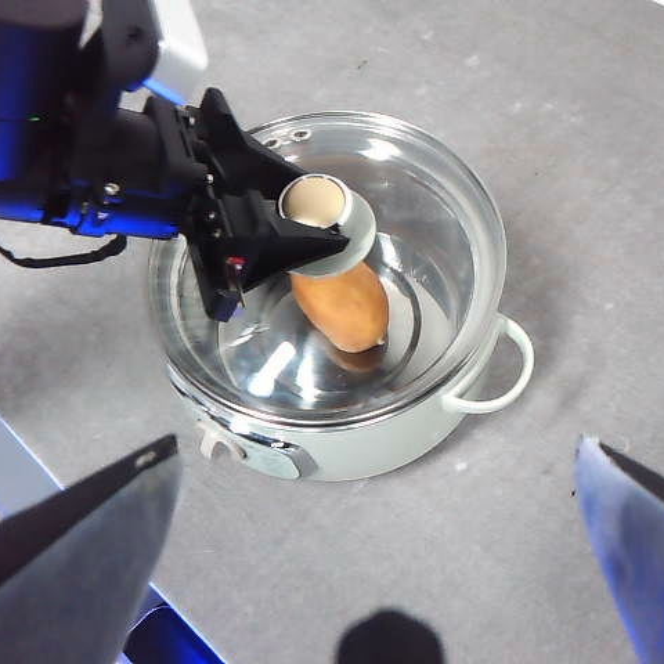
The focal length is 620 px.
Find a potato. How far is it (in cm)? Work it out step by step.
Position in the image: (346, 305)
Edge pixels: (306, 316), (388, 303)
Span in pixels = sqrt((388 - 306)^2 + (316 - 303)^2) = 83 px
True span ≈ 6.1 cm
Distance = focal length * true span / span in pixels = 620 * 6.1 / 83 = 45.6 cm
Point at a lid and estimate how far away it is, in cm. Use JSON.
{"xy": [263, 363], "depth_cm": 50.7}
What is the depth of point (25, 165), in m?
0.276
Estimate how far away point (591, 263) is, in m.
0.568
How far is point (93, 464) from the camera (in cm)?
50.9
